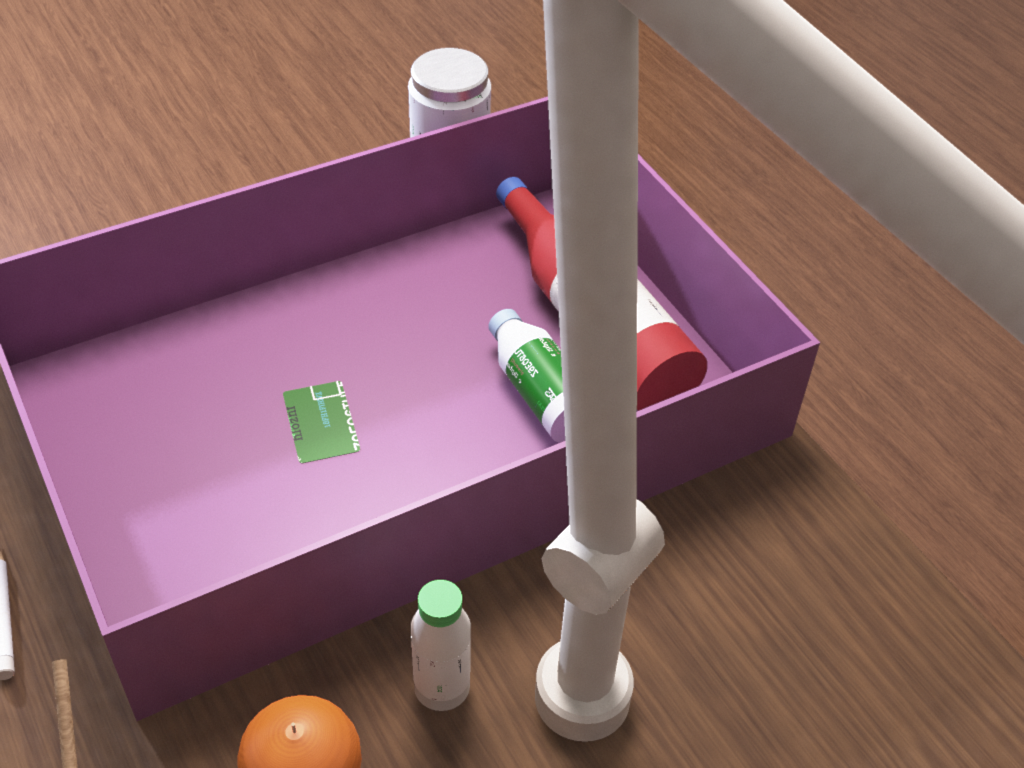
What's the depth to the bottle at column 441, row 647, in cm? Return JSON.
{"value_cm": 88}
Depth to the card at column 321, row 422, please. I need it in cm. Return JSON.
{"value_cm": 112}
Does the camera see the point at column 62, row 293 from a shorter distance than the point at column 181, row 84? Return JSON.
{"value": true}
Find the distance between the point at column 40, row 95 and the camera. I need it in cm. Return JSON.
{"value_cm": 273}
